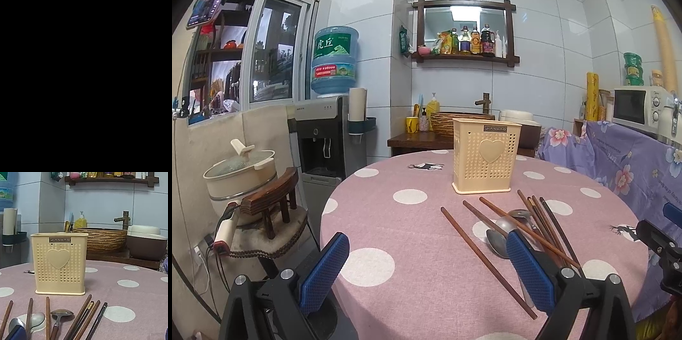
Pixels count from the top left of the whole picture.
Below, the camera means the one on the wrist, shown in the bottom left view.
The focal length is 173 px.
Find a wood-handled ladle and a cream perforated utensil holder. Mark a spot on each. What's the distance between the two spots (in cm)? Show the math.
Wood-handled ladle: at (58, 323), depth ≈ 28.6 cm
Cream perforated utensil holder: at (59, 268), depth ≈ 41.6 cm
Difference in the image plane ≈ 10.5 cm
Depth difference = 41.6 - 28.6 = 13.0 cm
Total distance = √(difference in the image plane² + depth difference²) = √(10.5² + 13.0²) = 16.7 cm
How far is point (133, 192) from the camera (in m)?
1.24
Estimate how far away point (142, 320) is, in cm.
33.4
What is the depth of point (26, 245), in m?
1.16
